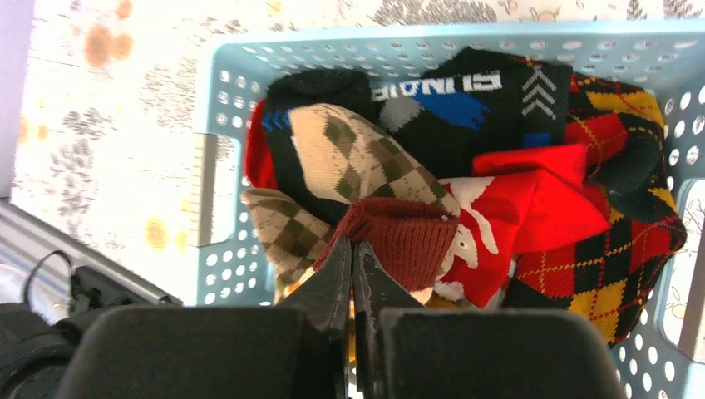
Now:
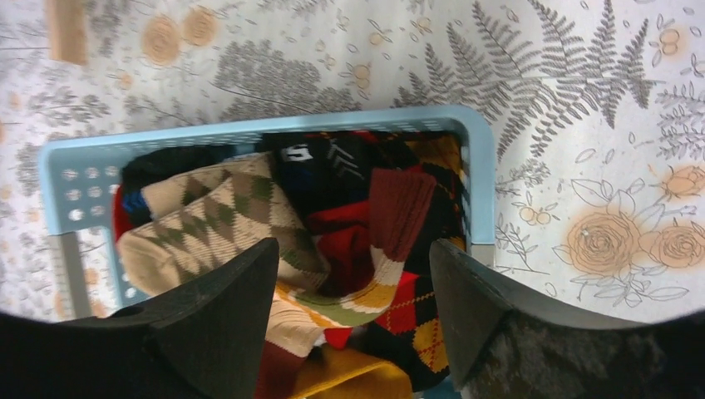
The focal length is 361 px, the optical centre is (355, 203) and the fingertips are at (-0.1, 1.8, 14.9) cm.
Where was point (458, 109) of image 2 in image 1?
out of view
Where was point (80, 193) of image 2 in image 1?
[228, 98]
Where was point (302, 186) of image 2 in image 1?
[470, 123]
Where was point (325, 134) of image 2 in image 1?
[528, 60]
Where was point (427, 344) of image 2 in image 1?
[584, 316]
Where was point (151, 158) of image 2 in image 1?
[302, 77]
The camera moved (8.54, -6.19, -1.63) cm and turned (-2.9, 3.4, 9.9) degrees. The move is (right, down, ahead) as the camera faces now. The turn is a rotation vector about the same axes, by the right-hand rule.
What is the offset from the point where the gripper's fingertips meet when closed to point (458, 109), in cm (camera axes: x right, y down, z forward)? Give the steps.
Match in image 1: out of view, so can't triangulate
Estimated depth: about 16.1 cm
Right of the camera = (x - centre x) * depth / focal length = (458 - 355) * 16.1 / 361 = 4.6 cm
Down from the camera = (y - centre y) * depth / focal length = (109 - 203) * 16.1 / 361 = -4.2 cm
Offset = (right, down, depth) - fingertips = (4.6, -4.2, 16.1) - (-0.1, 1.8, 14.9) = (4.7, -6.0, 1.2) cm
If I closed now, would that point be between the fingertips? no
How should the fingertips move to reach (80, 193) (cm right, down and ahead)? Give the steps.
Match in image 1: (228, 98)
Lens distortion: small
Corrected for the turn = (228, 98) rotated by (2.9, -3.4, -9.9) degrees = (183, 101)
Shift in x = 183 - 80 = 103 px
Pixels from centre = 183 - 355 = -172 px
Depth = (focal length * move right - pixels from centre * move ahead) / shift = (361 * 8.54 - (-172) * (-1.63)) / 103 = (3082.94 - 280.36) / 103 = 2802.58 / 103 = 27.2 cm
Right of the camera: about -21.1 cm
Down from the camera: about -0.8 cm
Offset = (right, down, depth) - fingertips = (-21.1, -0.8, 27.2) - (-0.1, 1.8, 14.9) = (-21.0, -2.6, 12.3) cm
If I closed now, would that point be between the fingertips? no
